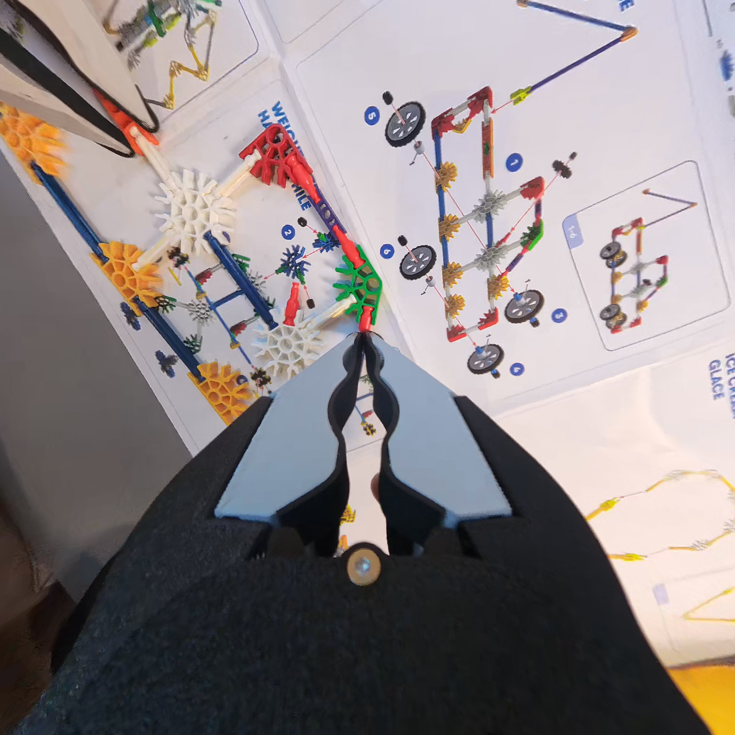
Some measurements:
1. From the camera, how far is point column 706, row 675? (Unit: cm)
17.8 centimeters
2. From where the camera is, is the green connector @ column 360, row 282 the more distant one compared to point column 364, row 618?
Yes
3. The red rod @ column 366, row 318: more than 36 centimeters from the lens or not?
No
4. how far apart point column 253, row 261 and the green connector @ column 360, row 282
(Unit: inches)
2.2 inches
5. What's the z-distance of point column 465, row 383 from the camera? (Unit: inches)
6.3 inches
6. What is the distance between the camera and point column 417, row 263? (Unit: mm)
148 millimeters
